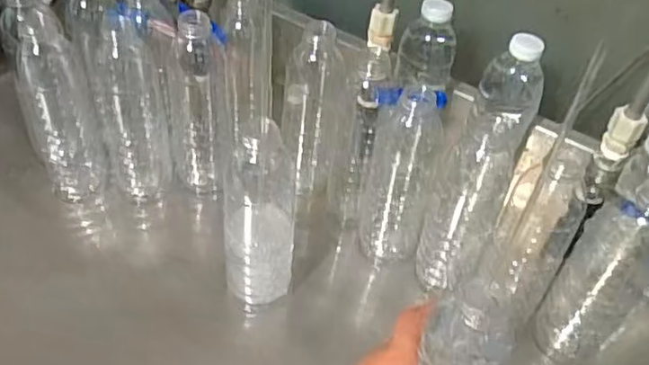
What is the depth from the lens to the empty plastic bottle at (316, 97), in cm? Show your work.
Edges: (321, 20), (300, 195)
Actual span across the line of sight ≈ 18.5 cm
Apparent span = √((321 − 300)² + (195 − 20)²) = 176 px
Focal length ≈ 630 px
Depth = focal length × actual span / apparent span = 630 × 18.5 / 176 = 66.2 cm
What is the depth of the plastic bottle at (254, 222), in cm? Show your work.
Edges: (258, 116), (258, 304)
Actual span across the line of sight ≈ 16.7 cm
Apparent span = 304 − 116 = 188 px
Depth = focal length × actual span / apparent span = 630 × 16.7 / 188 = 56.0 cm
